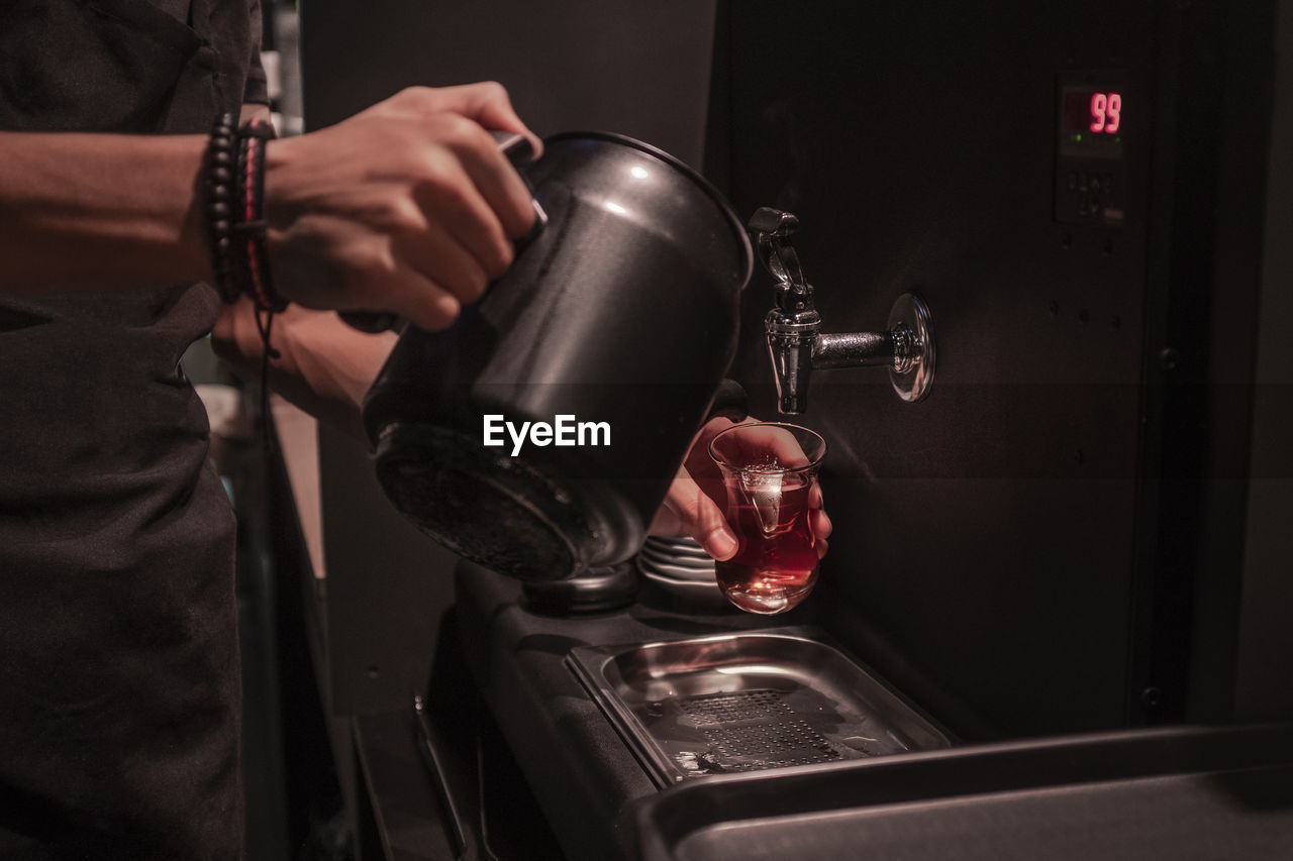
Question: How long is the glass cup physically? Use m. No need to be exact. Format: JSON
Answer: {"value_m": 0.10}

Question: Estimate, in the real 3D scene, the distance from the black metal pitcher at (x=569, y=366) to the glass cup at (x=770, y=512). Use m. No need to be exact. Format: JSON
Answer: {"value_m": 0.28}

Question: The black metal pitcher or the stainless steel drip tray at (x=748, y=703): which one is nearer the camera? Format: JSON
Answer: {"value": "black metal pitcher"}

